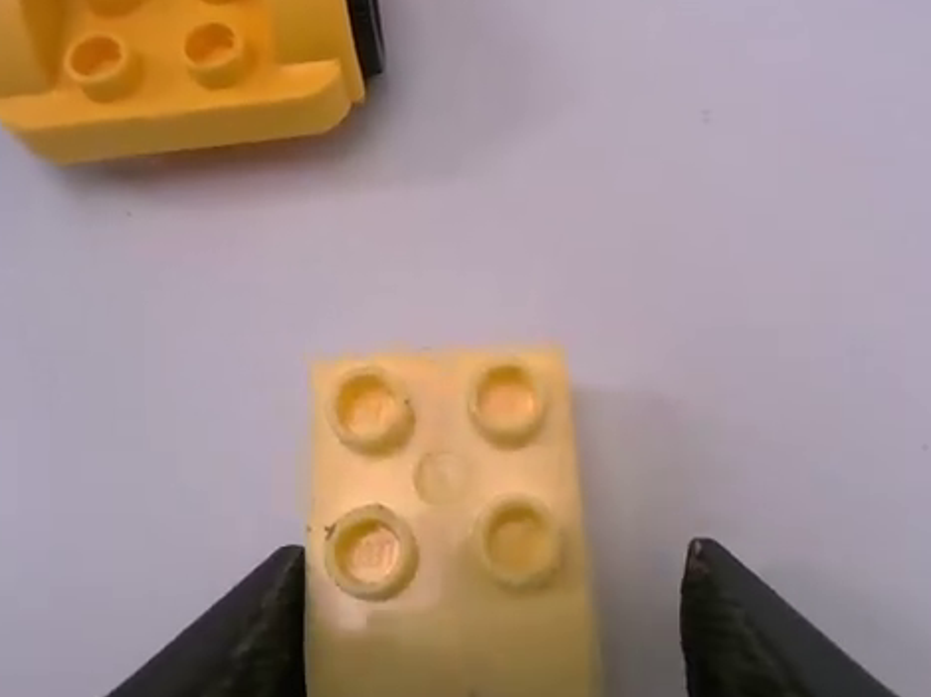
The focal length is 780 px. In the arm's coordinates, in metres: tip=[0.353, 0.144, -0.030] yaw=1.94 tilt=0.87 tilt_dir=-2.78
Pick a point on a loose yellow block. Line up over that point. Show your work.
Loose yellow block: at (454, 670)
Where the gripper would land: (501, 587)
Gap right in the image: about -0.005 m
Gap up in the image: about -0.009 m
Image right, in the arm's axes = (cos(yaw), sin(yaw)) = (cos(1.94), sin(1.94)) = (-0.361, 0.933)
Image up, in the arm's axes = (-sin(yaw), cos(yaw)) = (-0.933, -0.361)
Move = gap right * image right + gap up * image up = -0.005 * (-0.361, 0.933) + (-0.009) * (-0.933, -0.361) = (0.010, -0.001) m
Target = tip + move = (0.353, 0.144) + (0.010, -0.001) = (0.363, 0.143) m
Distance to move = sqrt(0.010^2 + (-0.001)^2) = 0.010 m
Lined up before the move (within 0.02 m)? 0.010 < 0.02, so yes
